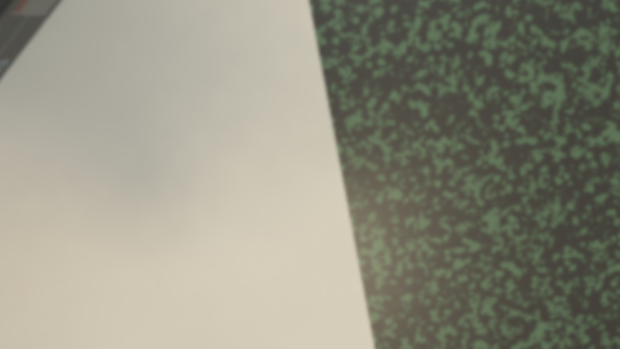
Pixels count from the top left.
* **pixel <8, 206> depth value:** 165 mm.
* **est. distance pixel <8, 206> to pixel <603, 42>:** 156 mm.
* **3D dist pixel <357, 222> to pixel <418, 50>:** 46 mm.
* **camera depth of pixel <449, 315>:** 193 mm.
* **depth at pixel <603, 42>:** 182 mm.
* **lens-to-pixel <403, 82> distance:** 176 mm.
